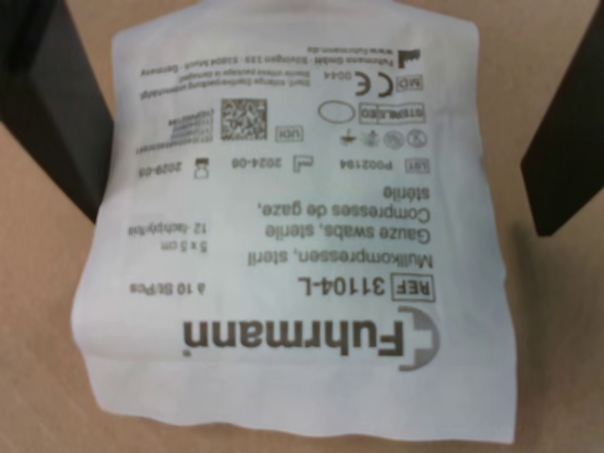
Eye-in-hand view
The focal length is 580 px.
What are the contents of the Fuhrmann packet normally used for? Covering or cleaning wounds
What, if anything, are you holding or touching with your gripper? I don't appear to be gripping anything; the white packet lies between my open fingers.
In this picture, how far from the camera is the surface at (105, 343) in centimeters? Round it. 10 centimeters.
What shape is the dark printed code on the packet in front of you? Square
For this image, determine the depth of the surface at (585, 180). (Unit: centimeters) Round it. 10 centimeters.
how far away is the surface at (435, 386) from the camera in this shot
(Unit: centimeters) Round it. 9 centimeters.
